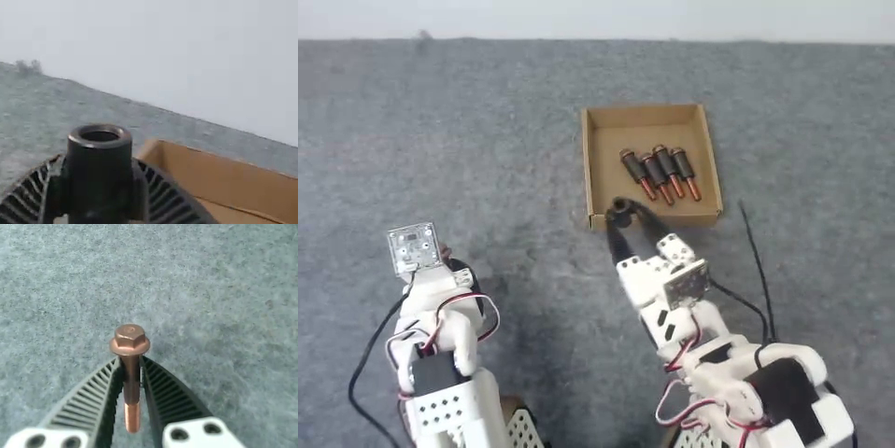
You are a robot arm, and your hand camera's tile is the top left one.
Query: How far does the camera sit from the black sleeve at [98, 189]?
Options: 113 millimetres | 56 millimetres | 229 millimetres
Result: 113 millimetres
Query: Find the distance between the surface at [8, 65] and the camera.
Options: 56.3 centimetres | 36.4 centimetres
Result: 56.3 centimetres
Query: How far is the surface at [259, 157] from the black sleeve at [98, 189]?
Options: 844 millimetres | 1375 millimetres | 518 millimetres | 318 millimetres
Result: 318 millimetres
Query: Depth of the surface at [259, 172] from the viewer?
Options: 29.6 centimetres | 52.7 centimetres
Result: 29.6 centimetres
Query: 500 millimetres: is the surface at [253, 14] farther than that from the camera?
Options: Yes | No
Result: No
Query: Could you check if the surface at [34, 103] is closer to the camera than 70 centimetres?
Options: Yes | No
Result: Yes
